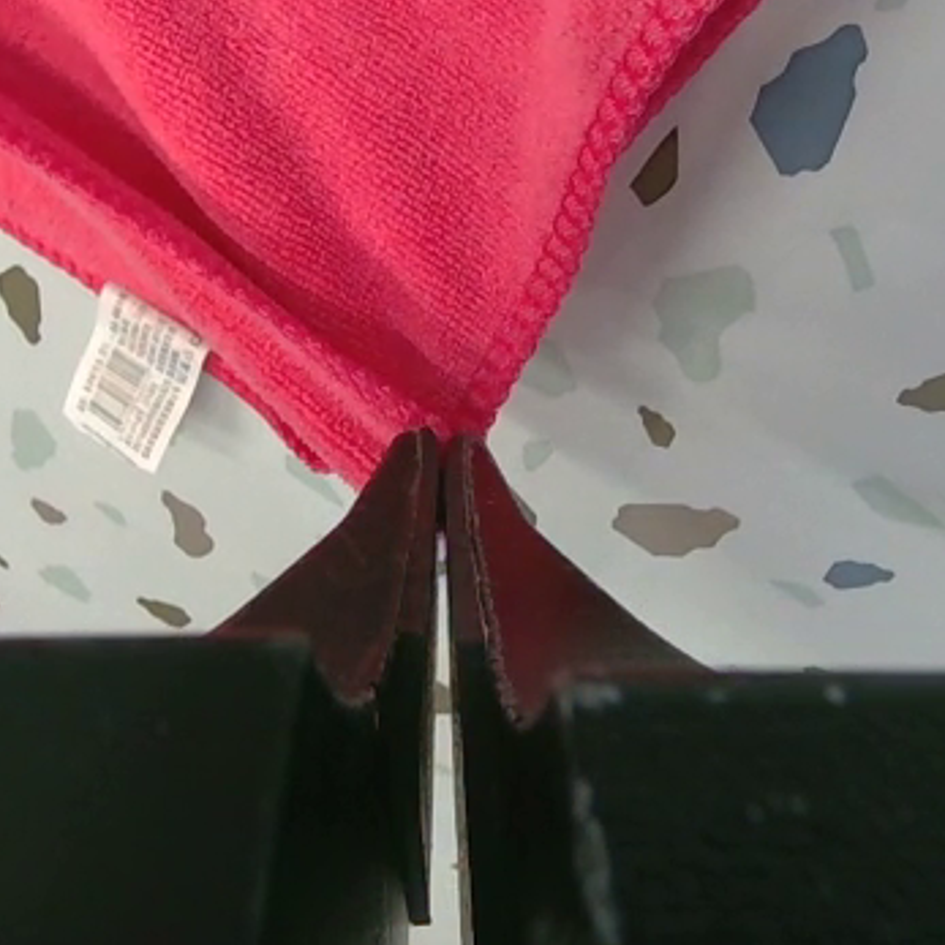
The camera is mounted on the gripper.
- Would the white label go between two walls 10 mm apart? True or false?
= False.
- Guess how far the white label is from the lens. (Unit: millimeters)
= 212
